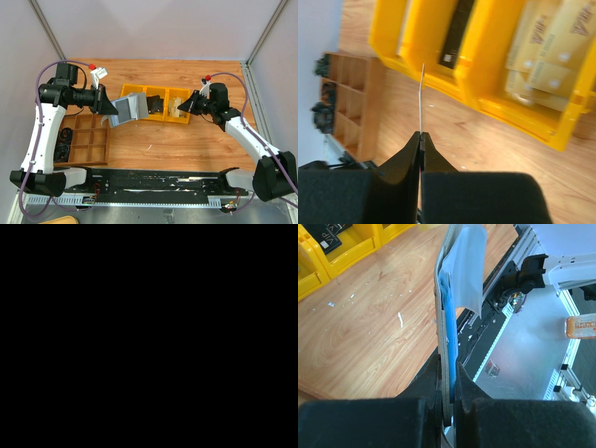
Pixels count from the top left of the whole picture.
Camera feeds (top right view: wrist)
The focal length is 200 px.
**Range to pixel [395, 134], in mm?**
459

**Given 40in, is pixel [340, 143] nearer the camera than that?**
Yes

